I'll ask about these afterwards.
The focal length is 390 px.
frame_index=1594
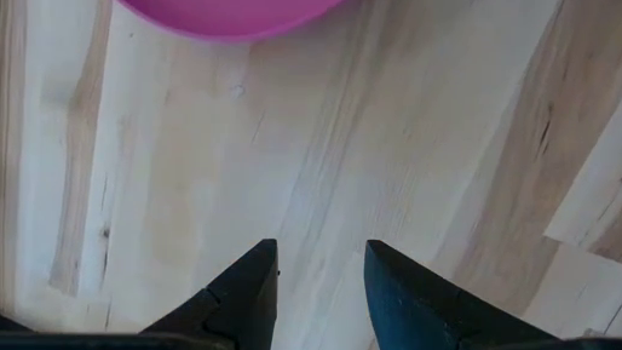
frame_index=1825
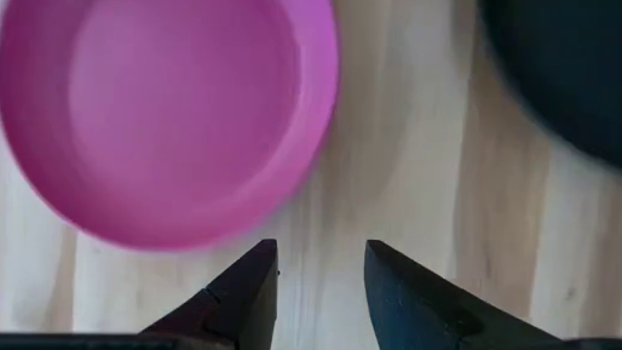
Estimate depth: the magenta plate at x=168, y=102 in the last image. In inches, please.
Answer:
8.9 inches
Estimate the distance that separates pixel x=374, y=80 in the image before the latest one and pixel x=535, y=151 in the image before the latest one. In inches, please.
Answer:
3.5 inches
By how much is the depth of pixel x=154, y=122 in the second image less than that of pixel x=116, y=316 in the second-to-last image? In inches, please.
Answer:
2.2 inches
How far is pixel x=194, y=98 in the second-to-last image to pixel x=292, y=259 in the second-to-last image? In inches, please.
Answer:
4.5 inches
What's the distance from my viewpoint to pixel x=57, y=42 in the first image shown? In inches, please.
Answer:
9.3 inches
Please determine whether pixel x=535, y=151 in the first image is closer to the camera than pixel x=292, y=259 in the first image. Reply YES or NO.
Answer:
YES
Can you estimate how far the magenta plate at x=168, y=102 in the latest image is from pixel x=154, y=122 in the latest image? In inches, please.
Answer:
0.6 inches
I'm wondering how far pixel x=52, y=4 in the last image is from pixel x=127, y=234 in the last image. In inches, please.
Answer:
5.5 inches
